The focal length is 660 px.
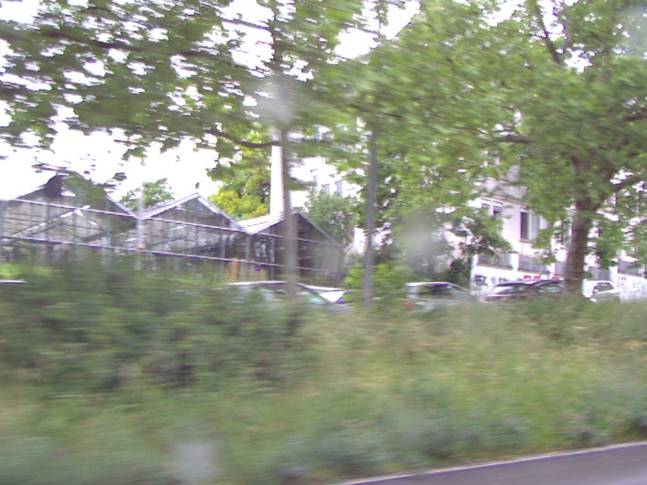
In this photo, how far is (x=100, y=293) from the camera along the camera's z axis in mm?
7127

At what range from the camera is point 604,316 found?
15.6 meters

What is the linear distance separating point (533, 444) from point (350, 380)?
225 centimetres

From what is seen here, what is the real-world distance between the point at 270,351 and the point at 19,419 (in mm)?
3338

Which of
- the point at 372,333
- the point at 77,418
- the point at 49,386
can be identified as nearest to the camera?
the point at 77,418

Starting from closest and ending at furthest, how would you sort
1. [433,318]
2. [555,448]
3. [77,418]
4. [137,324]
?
[77,418] → [137,324] → [555,448] → [433,318]

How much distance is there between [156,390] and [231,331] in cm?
154

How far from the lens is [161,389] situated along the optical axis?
22.4 feet

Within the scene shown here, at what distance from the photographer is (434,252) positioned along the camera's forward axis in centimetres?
3552

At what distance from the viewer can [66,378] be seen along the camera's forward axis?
240 inches

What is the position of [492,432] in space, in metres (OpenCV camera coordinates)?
(1.89, 2.08, 7.82)

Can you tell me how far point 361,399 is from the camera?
7.48 meters

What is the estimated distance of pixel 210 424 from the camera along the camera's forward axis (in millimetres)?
6204

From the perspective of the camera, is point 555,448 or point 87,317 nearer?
point 87,317

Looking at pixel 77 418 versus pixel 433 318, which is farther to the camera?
pixel 433 318

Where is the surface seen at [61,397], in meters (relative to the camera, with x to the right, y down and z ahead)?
(-2.37, 1.34, 5.66)

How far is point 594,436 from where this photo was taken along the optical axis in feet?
28.3

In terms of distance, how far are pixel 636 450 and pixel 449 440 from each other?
321 centimetres

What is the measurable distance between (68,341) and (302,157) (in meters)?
3.53

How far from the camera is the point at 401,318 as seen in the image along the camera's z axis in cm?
1279

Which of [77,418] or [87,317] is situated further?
[87,317]

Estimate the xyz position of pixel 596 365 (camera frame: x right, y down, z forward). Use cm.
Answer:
(432, 194, 1146)

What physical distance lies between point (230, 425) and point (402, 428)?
6.51 ft
